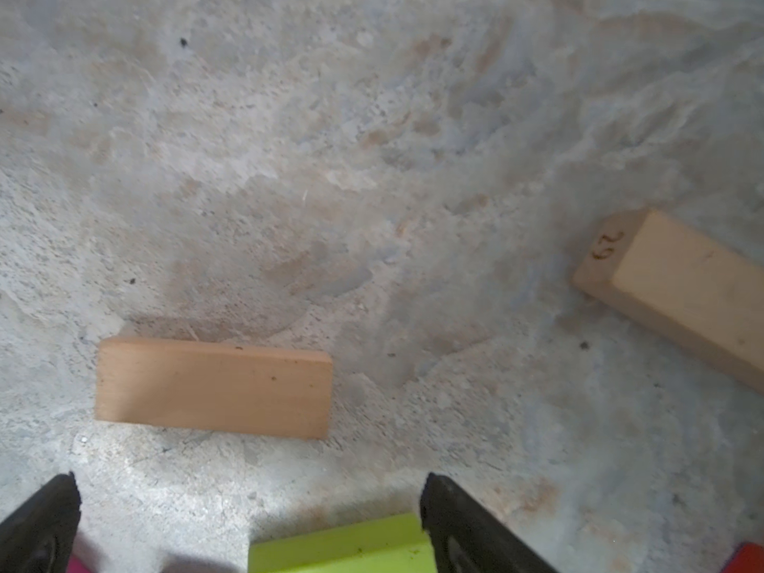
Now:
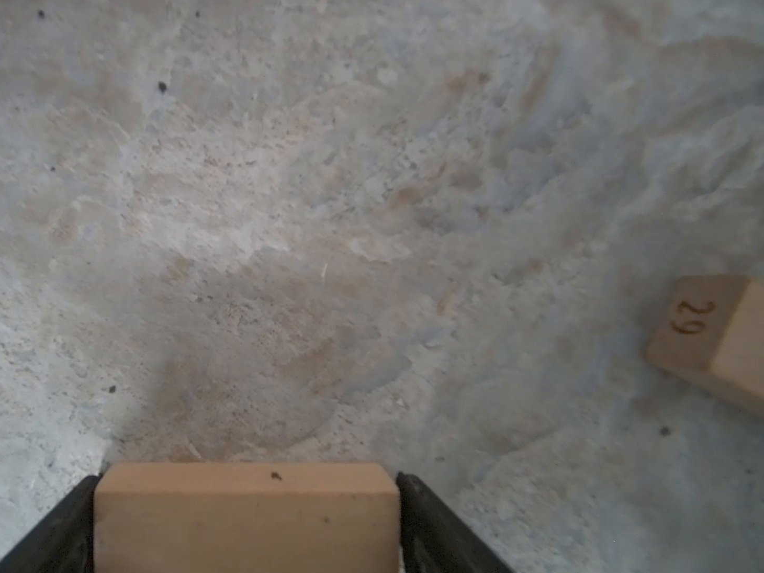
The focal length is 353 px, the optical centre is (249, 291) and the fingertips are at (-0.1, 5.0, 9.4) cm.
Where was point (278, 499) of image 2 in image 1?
[236, 359]
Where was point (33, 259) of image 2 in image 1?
[77, 175]
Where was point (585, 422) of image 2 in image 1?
[515, 333]
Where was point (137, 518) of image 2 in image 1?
[129, 365]
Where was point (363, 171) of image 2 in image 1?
[341, 116]
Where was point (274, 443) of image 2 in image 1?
[257, 332]
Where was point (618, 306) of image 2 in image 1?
[550, 237]
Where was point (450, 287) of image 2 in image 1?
[408, 214]
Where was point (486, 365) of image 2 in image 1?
[434, 280]
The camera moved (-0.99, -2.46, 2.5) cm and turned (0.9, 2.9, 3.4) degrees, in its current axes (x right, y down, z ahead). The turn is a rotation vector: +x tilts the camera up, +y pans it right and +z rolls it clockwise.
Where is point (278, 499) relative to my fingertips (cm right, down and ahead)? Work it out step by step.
In image 1: (236, 359)
Lens distortion: small
With the camera's turn undone = (236, 359) rotated by (-0.9, -2.9, -3.4) degrees = (222, 366)
Parallax in y = 366 - 499 = -133 px
Pixels from centre = 366 - 291 = 75 px
Depth = (focal length * move down - pixels from centre * move ahead) / parallax = (353 * (-2.46) - 75 * 2.5) / (-133) = (-868.38 - 187.5) / (-133) = -1055.88 / (-133) = 7.9 cm
Right of the camera: about 0.7 cm
Down from the camera: about 4.4 cm
From the fingertips = (right, down, depth) - fingertips = (0.7, 4.4, 7.9) - (-0.1, 5.0, 9.4) = (0.8, -0.6, -1.5) cm
Would the fingertips close on that exact spot? maybe
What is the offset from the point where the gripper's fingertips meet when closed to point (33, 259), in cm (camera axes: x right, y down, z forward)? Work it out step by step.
In image 1: (77, 175)
Lens distortion: small, but non-square pixels can throw off triangulation
Depth by eye: about 9.9 cm
Right of the camera = (x - centre x) * depth / focal length = (33 - 249) * 9.9 / 353 = -6.1 cm
Down from the camera = (y - centre y) * depth / focal length = (259 - 291) * 9.9 / 353 = -0.9 cm
From the fingertips = (right, down, depth) - fingertips = (-6.1, -0.9, 9.9) - (-0.1, 5.0, 9.4) = (-6.0, -5.9, 0.5) cm
Would the fingertips close on that exact spot? no
